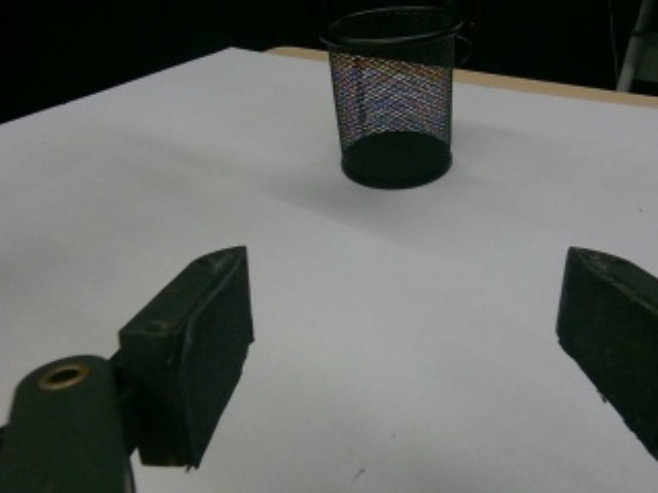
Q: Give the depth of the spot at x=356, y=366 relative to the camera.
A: ~197 millimetres
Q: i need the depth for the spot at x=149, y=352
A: ~65 millimetres
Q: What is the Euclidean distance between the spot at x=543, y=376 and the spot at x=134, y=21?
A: ~1426 millimetres
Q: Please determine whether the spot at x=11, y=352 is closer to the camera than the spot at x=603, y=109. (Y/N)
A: Y
